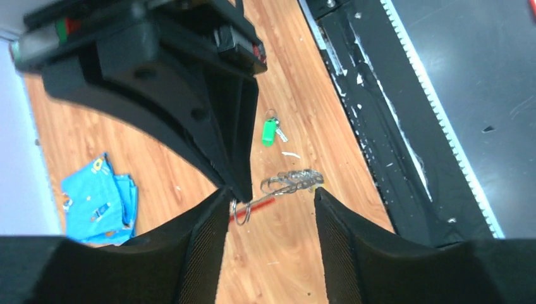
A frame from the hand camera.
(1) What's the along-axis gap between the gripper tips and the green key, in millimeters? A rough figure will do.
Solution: To be level with the green key, the gripper must still advance 272 mm.
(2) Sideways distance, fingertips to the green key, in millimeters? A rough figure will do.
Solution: In the left-right direction, the green key is displaced from the claw by 8 mm left.
